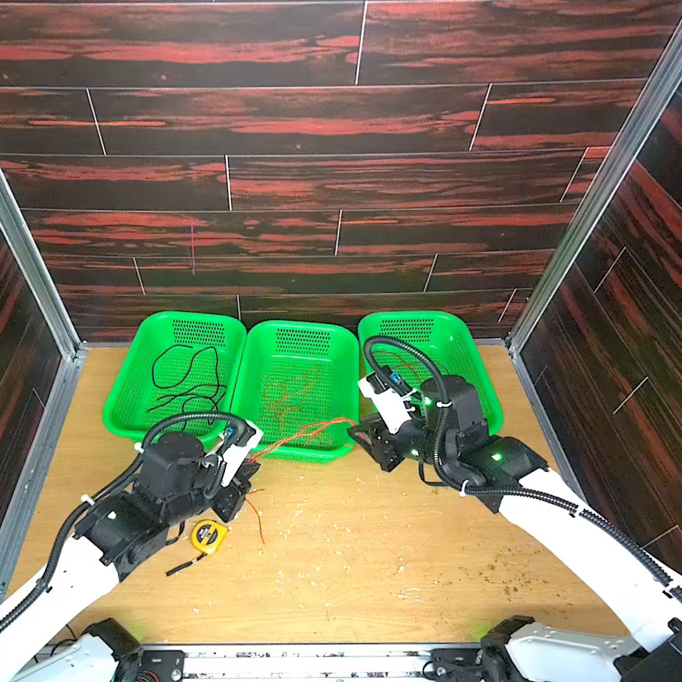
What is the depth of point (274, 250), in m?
1.017
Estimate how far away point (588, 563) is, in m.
0.465
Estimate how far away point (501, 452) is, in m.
0.553
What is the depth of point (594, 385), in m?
0.957
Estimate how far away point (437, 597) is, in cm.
83.4
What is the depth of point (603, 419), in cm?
92.9
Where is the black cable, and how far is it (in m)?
(187, 393), 1.120 m
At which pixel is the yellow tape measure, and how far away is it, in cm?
(208, 536), 88.5 cm
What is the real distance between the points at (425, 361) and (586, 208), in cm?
69.4
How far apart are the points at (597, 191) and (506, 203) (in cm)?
16.5
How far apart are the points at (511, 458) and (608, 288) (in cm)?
59.5
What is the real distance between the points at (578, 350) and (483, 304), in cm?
23.9
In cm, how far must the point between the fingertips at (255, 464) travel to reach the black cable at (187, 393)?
43.1
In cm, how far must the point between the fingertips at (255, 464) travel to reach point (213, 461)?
10.1
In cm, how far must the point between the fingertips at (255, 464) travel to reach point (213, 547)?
23.8
